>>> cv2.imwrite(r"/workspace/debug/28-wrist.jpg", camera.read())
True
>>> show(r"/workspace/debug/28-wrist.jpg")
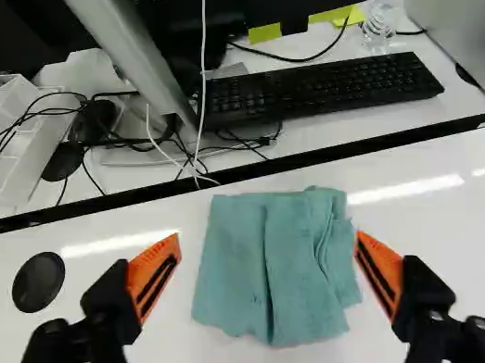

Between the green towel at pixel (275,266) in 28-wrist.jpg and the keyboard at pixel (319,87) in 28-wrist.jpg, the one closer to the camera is the green towel.
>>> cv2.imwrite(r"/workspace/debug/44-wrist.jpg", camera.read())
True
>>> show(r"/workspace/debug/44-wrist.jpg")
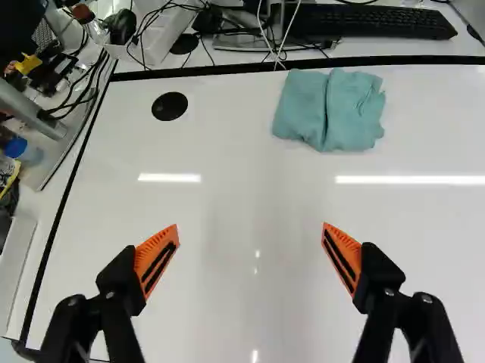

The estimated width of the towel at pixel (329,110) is 225 mm.
